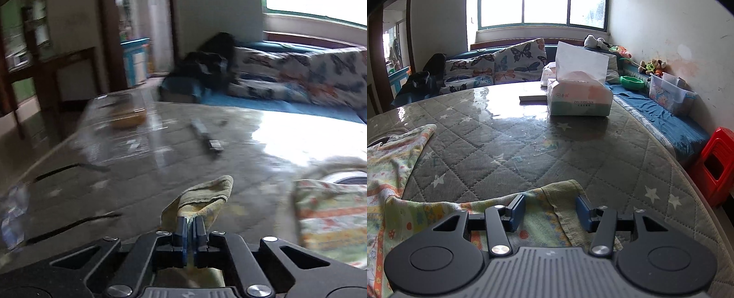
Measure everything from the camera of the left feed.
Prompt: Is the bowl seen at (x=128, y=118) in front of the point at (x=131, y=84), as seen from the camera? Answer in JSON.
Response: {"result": true}

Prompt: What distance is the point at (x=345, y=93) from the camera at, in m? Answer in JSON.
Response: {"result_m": 1.481}

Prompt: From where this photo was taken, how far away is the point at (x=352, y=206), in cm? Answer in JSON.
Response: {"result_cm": 25.2}

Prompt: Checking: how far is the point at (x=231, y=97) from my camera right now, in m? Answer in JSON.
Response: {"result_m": 1.628}

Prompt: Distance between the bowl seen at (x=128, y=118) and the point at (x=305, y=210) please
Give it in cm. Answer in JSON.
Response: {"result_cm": 28.6}

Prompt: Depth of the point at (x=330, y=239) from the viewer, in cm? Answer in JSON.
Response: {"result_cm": 21.4}

